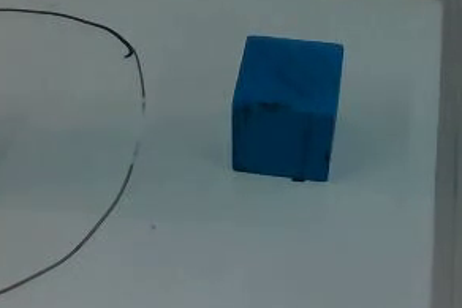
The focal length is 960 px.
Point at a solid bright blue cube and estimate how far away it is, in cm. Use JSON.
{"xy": [285, 100], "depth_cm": 45.5}
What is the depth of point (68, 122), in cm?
51.8
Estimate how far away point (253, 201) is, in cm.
48.1
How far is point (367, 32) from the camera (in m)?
0.56
